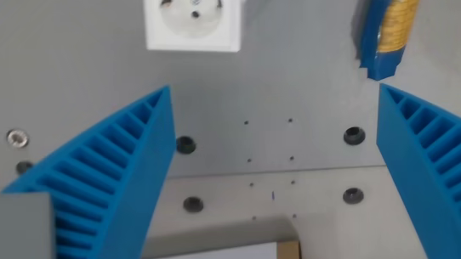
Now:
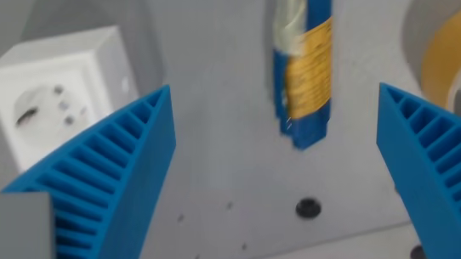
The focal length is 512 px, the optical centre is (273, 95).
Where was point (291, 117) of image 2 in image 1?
[378, 51]
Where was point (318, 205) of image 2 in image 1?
[362, 135]
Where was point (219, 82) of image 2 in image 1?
[314, 12]
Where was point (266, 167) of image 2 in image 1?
[330, 94]
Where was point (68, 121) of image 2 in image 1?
[195, 14]
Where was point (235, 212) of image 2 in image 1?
[293, 127]
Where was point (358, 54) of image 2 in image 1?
[434, 13]
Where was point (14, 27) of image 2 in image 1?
out of view
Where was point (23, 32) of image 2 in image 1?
out of view
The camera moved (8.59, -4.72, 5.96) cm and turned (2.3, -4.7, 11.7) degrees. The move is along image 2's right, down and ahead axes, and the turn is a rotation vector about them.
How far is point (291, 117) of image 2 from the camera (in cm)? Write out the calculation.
Same point in image 1: (378, 51)
Lens distortion: small
Without the rotation = (378, 51) rotated by (-2.3, 4.7, -11.7) degrees = (413, 46)
Disparity in x = 413 − 291 = 122 px
Pixels from centre = 413 − 273 = 140 px
Depth = (focal length × move right − pixels from centre × move ahead) ÷ disparity = (512 × 8.59 − 140 × 5.96) ÷ 122 = (4398.08 − 834.4) ÷ 122 = 3563.68 ÷ 122 = 29.2 cm
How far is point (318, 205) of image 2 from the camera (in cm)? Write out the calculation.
Same point in image 1: (362, 135)
Lens distortion: small
Without the rotation = (362, 135) rotated by (-2.3, 4.7, -11.7) degrees = (415, 133)
Disparity in x = 415 − 318 = 97 px
Pixels from centre = 415 − 273 = 142 px
Depth = (focal length × move right − pixels from centre × move ahead) ÷ disparity = (512 × 8.59 − 142 × 5.96) ÷ 97 = (4398.08 − 846.32) ÷ 97 = 3551.76 ÷ 97 = 36.6 cm
